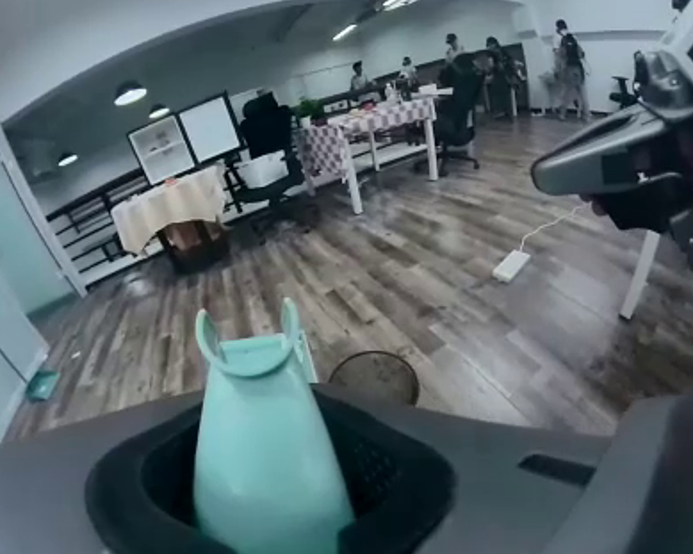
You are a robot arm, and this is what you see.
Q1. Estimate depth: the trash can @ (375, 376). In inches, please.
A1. roughly 34.0 inches

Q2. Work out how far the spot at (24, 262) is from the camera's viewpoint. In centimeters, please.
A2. roughly 145.2 centimeters

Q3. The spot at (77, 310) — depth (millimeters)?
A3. roughly 1750 millimeters

